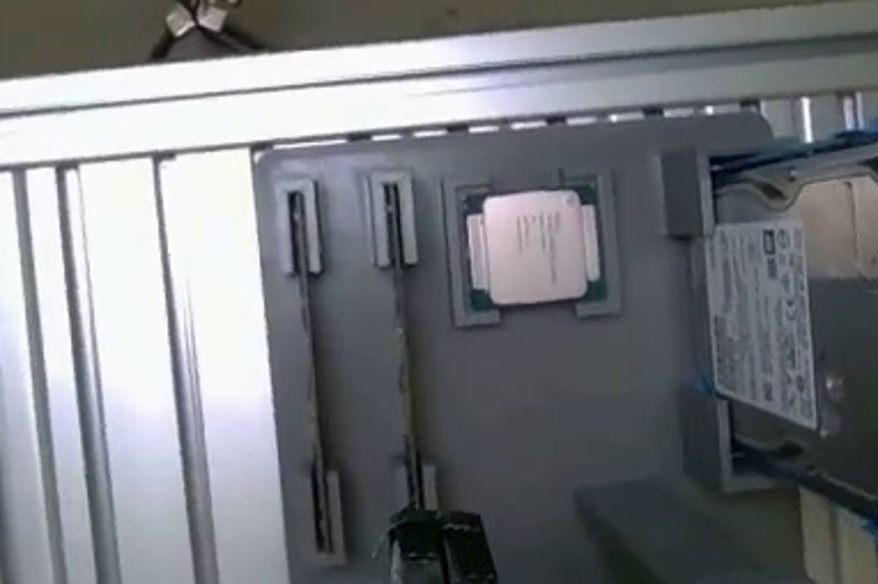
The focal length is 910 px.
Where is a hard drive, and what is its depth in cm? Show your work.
Position in the image: (860, 366)
Endpoints: (846, 141), (866, 515)
Size in the image = √((866 - 846)² + (515 - 141)²) = 375 px
Actual size ≈ 10.1 cm
Depth = focal length × actual size / size in the image = 910 × 10.1 / 375 = 24.5 cm
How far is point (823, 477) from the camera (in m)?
0.264
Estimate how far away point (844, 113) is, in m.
0.370
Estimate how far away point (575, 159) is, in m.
0.358
